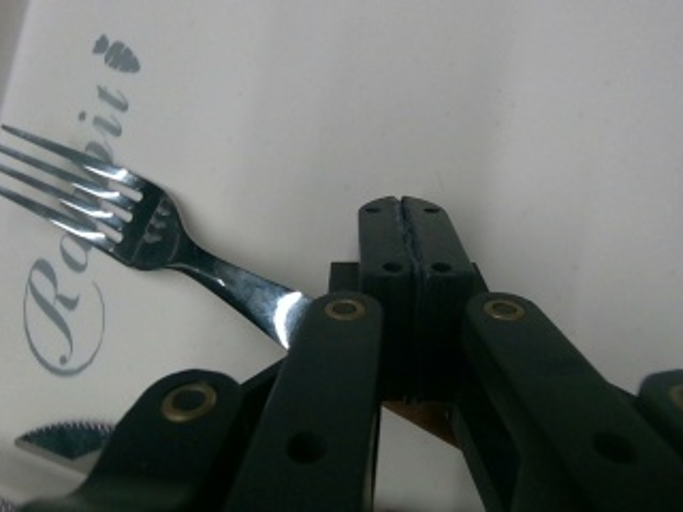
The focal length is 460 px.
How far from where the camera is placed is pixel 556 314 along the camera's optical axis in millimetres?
99

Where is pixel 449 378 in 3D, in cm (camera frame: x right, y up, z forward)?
(2.0, -2.3, 8.5)

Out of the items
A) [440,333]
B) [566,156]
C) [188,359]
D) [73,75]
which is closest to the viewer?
[440,333]

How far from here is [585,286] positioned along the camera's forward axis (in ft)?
0.320

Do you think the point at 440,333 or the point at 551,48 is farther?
the point at 551,48

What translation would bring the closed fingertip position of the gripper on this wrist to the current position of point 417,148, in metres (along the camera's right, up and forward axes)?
(0.003, 0.028, 0.002)

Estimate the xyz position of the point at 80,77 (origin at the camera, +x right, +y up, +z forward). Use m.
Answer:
(-0.081, 0.056, 0.148)

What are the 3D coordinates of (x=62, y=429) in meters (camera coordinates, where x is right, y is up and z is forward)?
(-0.078, -0.049, 0.134)

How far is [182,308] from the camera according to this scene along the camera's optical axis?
0.418 ft

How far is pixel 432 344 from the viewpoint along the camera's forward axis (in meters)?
0.082

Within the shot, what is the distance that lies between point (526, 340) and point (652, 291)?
0.151 ft

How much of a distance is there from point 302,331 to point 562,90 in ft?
0.270

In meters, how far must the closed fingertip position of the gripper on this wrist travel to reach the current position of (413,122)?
0.035

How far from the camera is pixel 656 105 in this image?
0.097m

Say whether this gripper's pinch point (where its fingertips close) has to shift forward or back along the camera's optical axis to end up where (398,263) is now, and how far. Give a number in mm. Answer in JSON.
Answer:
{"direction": "back", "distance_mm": 27}

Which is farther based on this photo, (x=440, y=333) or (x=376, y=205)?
(x=376, y=205)

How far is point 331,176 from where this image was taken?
119 millimetres

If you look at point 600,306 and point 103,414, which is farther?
point 103,414

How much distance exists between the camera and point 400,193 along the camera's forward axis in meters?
0.113

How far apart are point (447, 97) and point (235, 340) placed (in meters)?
0.081

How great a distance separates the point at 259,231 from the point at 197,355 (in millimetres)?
37

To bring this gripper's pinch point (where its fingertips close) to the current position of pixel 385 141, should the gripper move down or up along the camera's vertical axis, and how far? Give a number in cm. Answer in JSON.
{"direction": "up", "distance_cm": 3.1}

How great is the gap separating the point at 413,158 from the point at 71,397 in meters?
0.116

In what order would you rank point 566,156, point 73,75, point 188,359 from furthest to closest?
point 73,75
point 188,359
point 566,156

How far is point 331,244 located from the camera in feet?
0.383

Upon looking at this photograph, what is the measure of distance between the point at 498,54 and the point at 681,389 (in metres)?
0.084

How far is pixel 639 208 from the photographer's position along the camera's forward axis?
96mm
